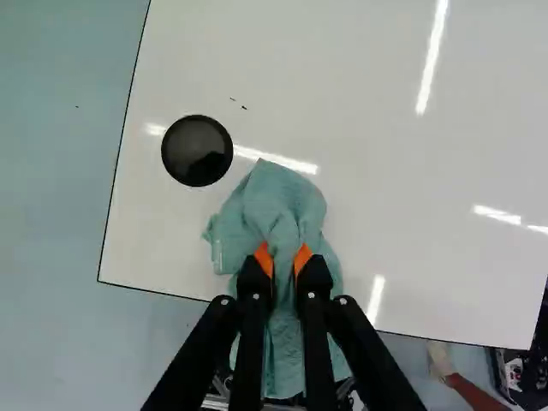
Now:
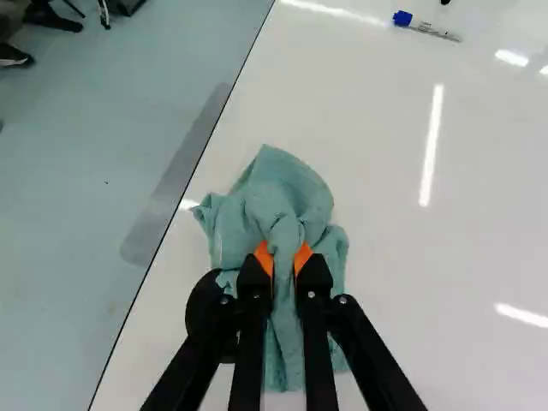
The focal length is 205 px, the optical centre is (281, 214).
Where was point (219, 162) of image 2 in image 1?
[164, 21]
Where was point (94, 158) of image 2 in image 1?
[55, 80]
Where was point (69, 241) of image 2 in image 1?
[61, 169]
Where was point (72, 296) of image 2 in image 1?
[82, 218]
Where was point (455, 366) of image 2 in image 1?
[368, 176]
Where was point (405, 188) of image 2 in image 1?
[343, 33]
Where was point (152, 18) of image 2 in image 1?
out of view
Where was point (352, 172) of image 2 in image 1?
[293, 20]
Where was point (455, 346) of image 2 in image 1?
[369, 162]
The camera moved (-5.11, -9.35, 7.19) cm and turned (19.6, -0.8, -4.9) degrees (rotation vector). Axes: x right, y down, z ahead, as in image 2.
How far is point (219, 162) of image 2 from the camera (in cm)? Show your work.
Same point in image 1: (164, 21)
Lens distortion: too large to triangulate
Depth by eye ≈ 25.3 cm
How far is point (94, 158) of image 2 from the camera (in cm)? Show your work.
Same point in image 1: (55, 80)
Lens distortion: too large to triangulate
Depth by eye ≈ 111.5 cm
